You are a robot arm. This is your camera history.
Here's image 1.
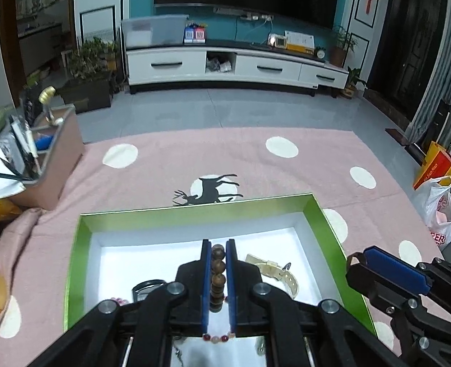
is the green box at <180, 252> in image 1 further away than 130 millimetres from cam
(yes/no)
yes
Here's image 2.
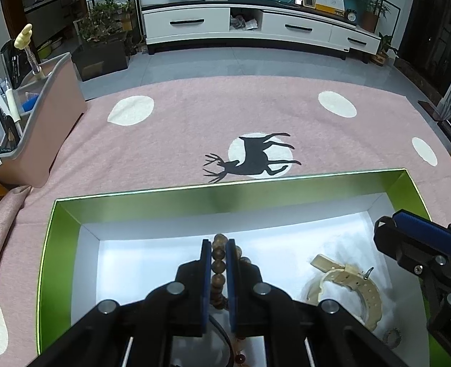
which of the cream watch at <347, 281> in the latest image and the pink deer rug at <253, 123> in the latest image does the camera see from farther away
the pink deer rug
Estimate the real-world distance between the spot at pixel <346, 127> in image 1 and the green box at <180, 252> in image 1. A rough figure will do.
1803 millimetres
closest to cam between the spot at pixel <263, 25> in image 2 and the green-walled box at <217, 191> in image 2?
the green-walled box at <217, 191> in image 2
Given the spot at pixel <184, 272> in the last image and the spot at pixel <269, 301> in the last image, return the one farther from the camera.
the spot at pixel <184, 272> in the last image
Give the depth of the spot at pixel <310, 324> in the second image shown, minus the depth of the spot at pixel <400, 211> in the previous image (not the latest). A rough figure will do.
-295 millimetres
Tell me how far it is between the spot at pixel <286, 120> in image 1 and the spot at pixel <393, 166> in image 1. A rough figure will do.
918 millimetres
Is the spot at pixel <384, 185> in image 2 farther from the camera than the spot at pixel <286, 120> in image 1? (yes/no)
no
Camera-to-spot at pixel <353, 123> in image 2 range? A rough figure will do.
292 millimetres
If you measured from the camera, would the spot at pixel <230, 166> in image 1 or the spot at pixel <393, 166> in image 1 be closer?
the spot at pixel <230, 166> in image 1
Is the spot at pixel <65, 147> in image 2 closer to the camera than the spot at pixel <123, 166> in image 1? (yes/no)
yes
